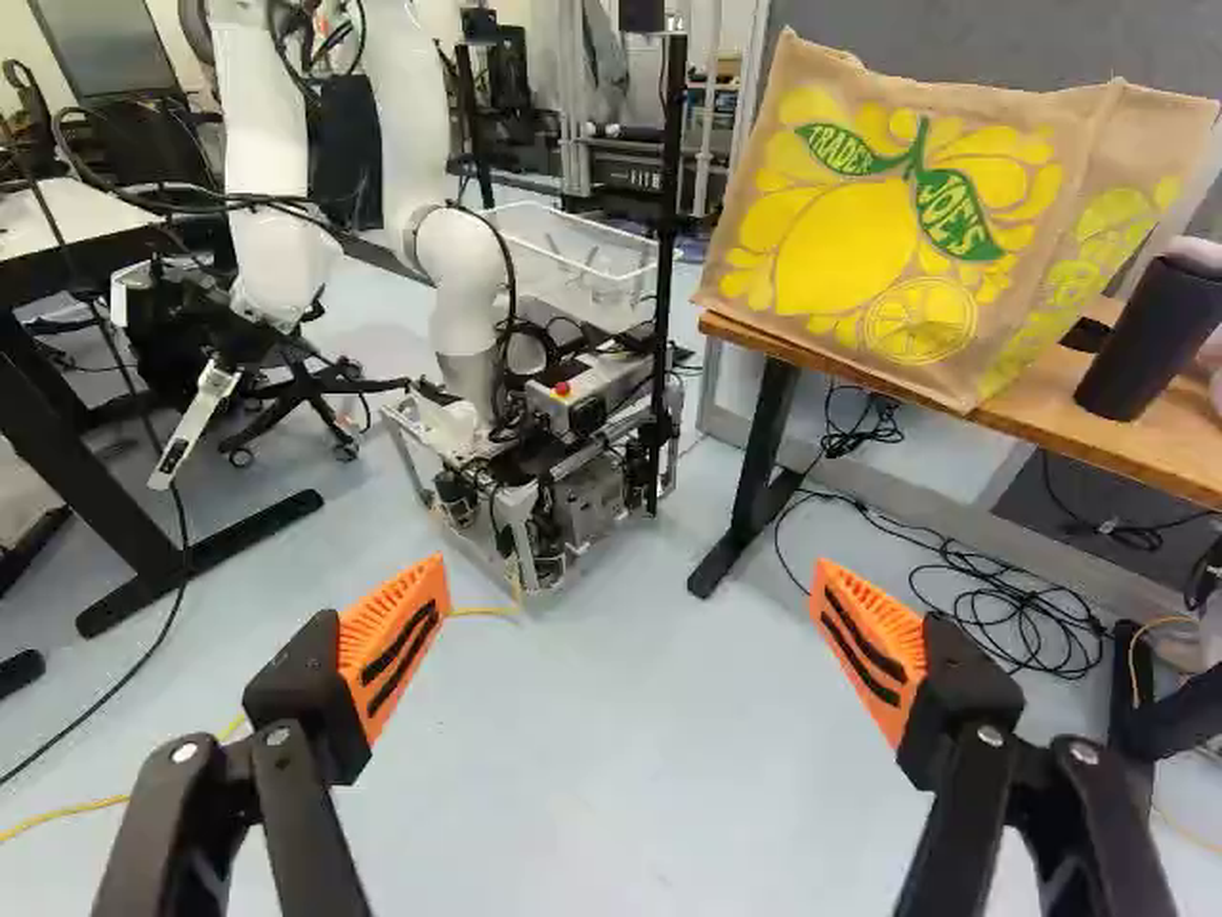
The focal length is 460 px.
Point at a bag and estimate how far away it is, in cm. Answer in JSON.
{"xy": [869, 211], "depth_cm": 57.9}
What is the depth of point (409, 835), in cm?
78.4
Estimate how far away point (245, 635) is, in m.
1.069
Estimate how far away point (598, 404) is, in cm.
94.5
